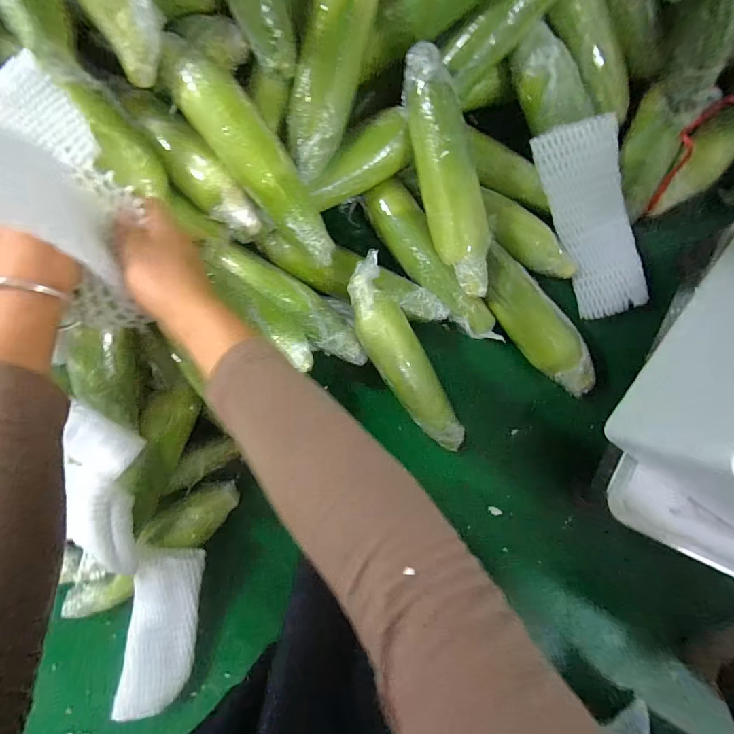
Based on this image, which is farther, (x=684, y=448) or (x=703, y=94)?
(x=703, y=94)

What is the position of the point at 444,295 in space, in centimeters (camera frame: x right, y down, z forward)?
(8.7, -8.0, 43.7)

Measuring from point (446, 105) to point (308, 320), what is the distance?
238 millimetres

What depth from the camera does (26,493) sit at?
9.33 inches

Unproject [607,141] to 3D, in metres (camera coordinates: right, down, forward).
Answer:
(0.232, -0.217, 0.377)

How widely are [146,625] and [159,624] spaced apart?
0.041 ft

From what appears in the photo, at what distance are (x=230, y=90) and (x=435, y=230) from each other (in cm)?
22.0

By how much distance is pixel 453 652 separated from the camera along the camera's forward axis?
0.170m

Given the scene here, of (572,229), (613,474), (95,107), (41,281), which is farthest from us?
(572,229)

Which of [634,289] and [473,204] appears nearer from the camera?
[473,204]

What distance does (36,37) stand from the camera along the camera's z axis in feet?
0.942

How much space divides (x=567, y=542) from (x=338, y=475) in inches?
15.93

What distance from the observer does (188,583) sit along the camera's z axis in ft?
1.401

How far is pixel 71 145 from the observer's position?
309 mm

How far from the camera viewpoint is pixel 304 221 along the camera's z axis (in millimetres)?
364

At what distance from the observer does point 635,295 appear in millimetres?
446

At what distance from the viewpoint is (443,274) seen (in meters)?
0.429

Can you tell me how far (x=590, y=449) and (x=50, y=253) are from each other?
549 mm

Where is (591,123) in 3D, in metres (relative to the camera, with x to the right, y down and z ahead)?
(0.216, -0.234, 0.376)

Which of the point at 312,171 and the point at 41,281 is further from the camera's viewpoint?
the point at 312,171

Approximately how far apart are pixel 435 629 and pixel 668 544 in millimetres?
356

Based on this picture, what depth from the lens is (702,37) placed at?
0.385 m

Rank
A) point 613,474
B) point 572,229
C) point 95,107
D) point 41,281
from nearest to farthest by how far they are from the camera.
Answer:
point 41,281 → point 95,107 → point 613,474 → point 572,229
